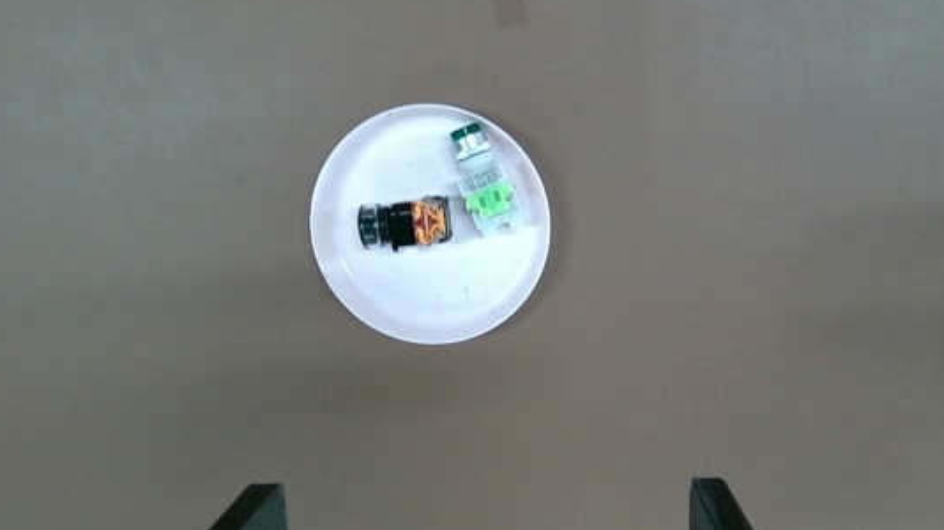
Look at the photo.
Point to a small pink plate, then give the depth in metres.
(428, 306), 0.547 m
